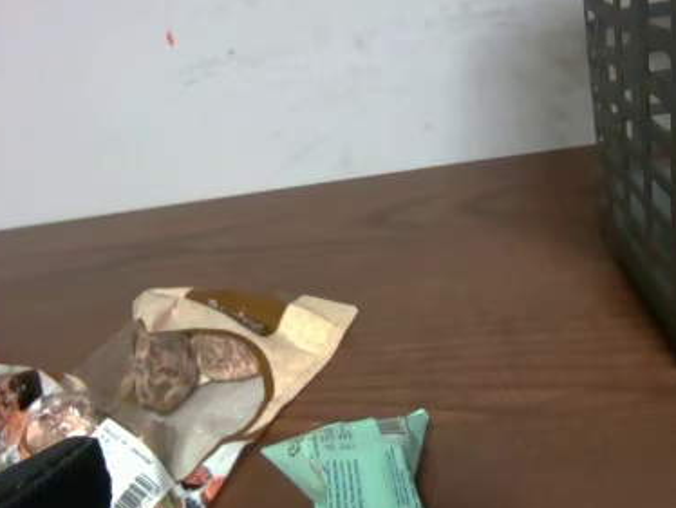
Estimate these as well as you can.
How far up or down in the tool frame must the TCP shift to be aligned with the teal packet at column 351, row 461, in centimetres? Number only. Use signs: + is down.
11.4
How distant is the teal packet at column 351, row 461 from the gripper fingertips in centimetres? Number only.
16.4
